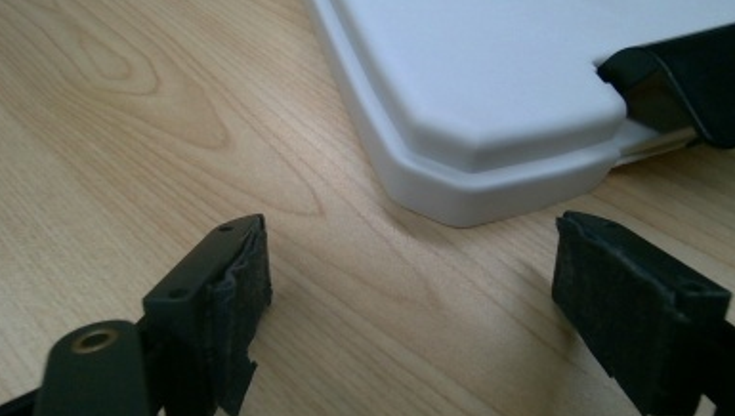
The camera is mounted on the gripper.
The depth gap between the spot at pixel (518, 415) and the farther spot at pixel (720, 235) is 0.9 inches.
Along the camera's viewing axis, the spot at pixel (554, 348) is 4.0 inches out.
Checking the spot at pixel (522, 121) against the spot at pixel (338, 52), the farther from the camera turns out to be the spot at pixel (338, 52).
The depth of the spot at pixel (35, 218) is 4.7 inches.
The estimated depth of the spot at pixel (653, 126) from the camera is 4.3 inches.
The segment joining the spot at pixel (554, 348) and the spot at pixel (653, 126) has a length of 2.6 inches.
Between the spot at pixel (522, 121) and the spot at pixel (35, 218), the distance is 5.4 inches.
